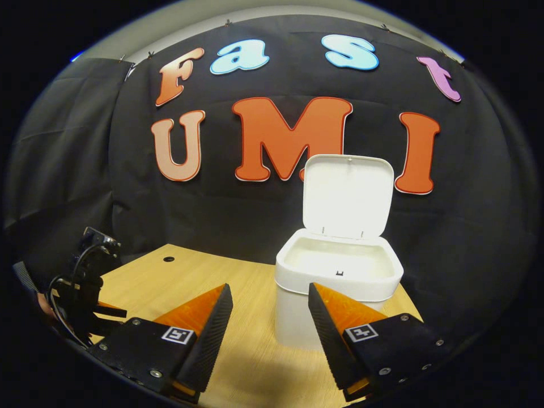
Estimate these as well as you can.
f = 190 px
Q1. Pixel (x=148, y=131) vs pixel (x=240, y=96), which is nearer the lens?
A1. pixel (x=240, y=96)

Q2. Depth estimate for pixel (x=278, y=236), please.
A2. 62.0 centimetres

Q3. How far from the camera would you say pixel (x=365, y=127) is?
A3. 41.2 centimetres

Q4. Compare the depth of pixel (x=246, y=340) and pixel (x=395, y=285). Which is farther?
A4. pixel (x=246, y=340)

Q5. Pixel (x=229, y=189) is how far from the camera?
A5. 59.7 centimetres

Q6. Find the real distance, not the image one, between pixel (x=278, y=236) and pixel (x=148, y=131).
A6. 73.3 centimetres

